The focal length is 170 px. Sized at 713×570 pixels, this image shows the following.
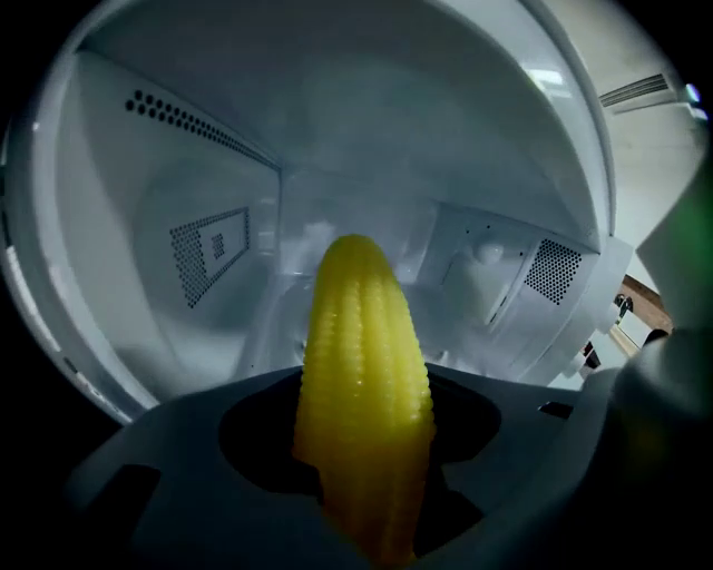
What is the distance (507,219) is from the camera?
6.49 inches

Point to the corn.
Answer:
(362,380)

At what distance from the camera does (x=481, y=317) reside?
0.647ft

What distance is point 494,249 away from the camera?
185mm

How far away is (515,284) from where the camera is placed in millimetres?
156

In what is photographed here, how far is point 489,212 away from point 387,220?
164 mm

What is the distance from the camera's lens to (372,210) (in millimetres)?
272

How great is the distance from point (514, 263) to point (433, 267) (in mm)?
152

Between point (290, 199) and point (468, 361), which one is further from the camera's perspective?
point (290, 199)

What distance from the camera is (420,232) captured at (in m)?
0.31

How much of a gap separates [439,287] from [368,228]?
0.17 m

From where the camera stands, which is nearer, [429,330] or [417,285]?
[429,330]

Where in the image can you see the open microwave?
(224,168)

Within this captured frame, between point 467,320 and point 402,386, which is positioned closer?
point 402,386

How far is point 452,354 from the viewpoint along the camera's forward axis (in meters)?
0.20

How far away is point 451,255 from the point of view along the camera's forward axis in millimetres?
262

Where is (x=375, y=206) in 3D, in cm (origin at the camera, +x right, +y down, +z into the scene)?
(3.0, -13.1, 26.9)

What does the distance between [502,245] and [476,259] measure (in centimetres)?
4.5

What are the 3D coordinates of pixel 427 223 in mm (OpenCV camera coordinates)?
(132, -116, 299)
